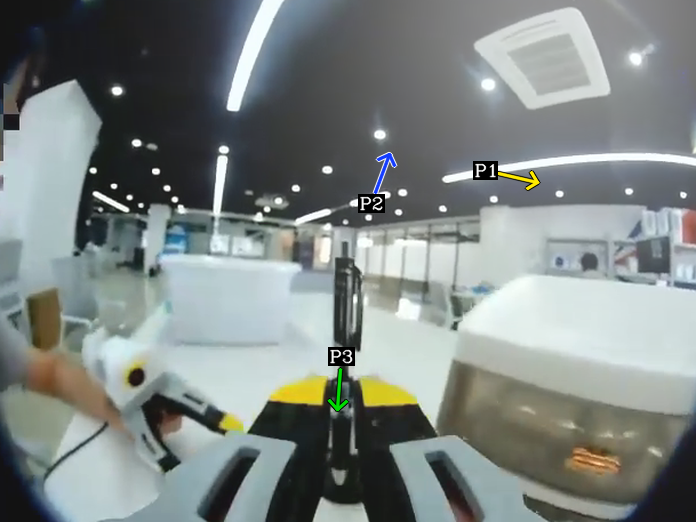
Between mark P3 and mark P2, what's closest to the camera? Mark P3
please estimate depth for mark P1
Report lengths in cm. 334 centimetres
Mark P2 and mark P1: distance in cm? 294 centimetres
